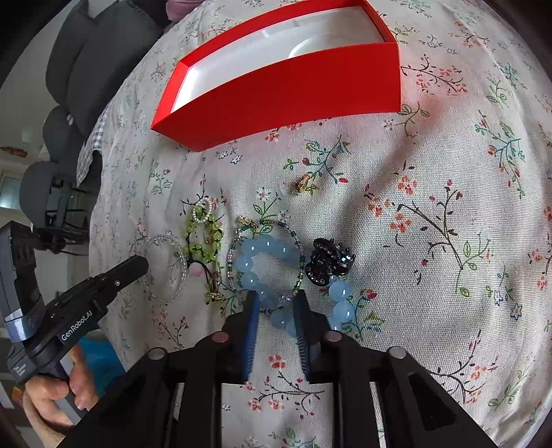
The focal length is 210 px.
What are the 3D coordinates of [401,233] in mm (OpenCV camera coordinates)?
(64, -4, 96)

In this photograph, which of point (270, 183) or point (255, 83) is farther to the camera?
point (270, 183)

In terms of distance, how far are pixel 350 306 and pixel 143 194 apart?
244 millimetres

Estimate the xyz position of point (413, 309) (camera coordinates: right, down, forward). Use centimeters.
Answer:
(7.0, 3.4, 8.8)

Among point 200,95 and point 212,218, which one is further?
point 212,218

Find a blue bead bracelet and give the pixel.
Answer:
(262, 261)

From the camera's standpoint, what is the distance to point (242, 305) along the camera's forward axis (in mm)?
140

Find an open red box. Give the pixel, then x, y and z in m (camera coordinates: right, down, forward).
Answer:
[283, 86], at (0.004, -0.088, 0.096)

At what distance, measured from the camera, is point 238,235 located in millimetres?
146

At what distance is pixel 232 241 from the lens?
148mm

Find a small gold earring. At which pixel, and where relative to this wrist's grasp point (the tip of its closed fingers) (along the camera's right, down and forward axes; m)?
(305, 182), offset (0.016, -0.072, -0.009)

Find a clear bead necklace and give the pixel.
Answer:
(174, 267)

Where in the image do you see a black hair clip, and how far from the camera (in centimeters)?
(328,263), 10.6 centimeters

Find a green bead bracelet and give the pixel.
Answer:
(204, 241)

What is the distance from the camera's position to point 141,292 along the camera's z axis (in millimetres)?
199

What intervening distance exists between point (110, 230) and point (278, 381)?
33.7cm

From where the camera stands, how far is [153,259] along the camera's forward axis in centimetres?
19.2

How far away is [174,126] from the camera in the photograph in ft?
0.441

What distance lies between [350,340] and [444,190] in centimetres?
8.9

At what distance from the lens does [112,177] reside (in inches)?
13.21

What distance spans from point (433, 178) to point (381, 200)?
3.4 cm

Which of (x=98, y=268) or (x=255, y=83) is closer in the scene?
(x=255, y=83)

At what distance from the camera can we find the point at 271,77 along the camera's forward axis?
89mm
